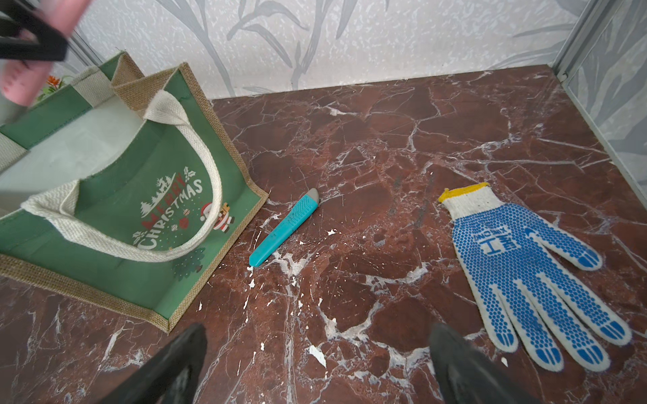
If only the blue-dotted work glove can be moved, which way, right or left, should it go in the camera image to line up with the gripper?
A. left
B. right
A. left
Suppose the image were accidentally flipped left-to-right. On which side of centre would the blue-dotted work glove then be, left or right?
A. left
B. right
A. left
